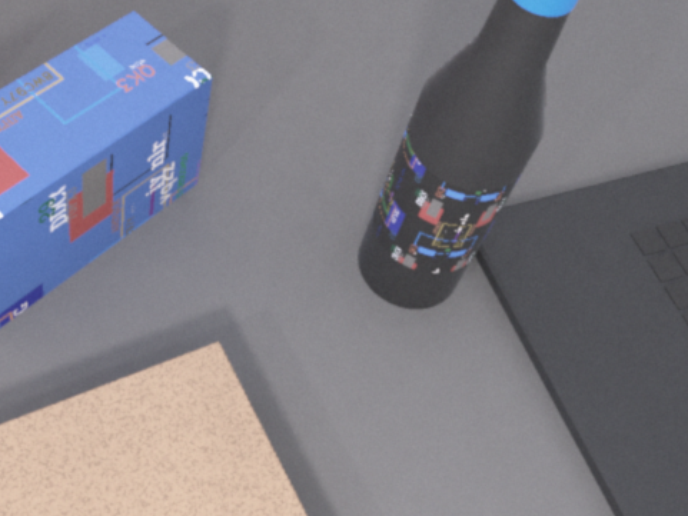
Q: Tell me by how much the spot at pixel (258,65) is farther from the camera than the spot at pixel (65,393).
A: by 14.2 centimeters
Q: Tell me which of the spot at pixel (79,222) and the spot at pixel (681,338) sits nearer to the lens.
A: It's the spot at pixel (79,222).
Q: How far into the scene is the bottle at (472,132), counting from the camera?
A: The camera is 45.1 centimeters from the bottle at (472,132).
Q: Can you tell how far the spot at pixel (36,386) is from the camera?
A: Somewhere near 50.4 centimeters.
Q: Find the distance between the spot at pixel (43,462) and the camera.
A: I'd estimate 44.8 centimeters.
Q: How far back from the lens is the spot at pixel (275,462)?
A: 47.0 centimeters from the camera.
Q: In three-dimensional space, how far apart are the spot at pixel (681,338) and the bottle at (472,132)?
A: Approximately 21.4 centimeters.
